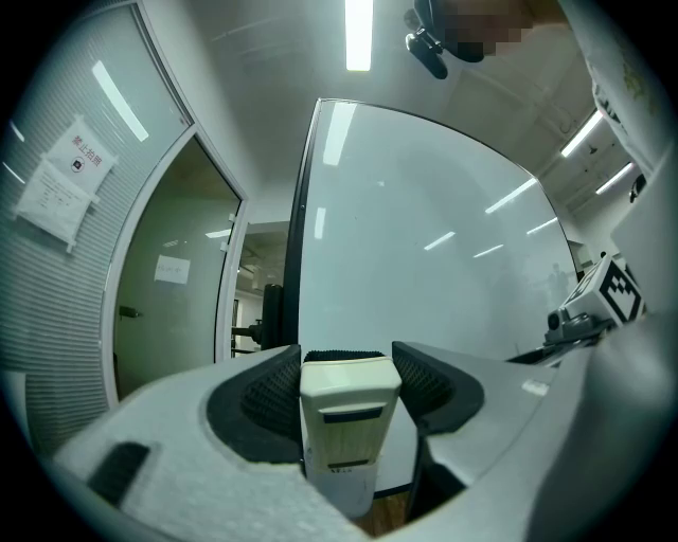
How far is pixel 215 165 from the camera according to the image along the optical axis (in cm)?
101.7

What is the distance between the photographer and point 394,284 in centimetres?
20.0

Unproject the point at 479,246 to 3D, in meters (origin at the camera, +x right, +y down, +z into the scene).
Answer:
(0.251, -0.044, 0.237)

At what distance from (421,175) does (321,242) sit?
24.4cm

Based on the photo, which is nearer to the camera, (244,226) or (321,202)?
(321,202)

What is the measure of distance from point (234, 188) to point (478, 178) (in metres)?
1.825

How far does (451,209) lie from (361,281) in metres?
0.226

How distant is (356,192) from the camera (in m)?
0.236

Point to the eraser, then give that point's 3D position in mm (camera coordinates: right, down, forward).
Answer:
(349, 407), at (3, 61, 58)

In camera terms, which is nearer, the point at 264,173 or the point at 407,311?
the point at 407,311

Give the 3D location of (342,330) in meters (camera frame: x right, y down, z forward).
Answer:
(0.002, 0.070, 0.178)

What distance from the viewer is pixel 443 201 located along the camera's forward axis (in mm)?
254

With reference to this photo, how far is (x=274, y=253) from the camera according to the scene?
3055 millimetres

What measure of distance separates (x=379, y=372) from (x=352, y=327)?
11.3 cm

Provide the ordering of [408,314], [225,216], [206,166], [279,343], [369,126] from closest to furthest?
[279,343] → [408,314] → [369,126] → [206,166] → [225,216]

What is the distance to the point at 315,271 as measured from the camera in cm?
19.3

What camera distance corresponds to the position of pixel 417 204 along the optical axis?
0.798ft

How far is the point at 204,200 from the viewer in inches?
39.65
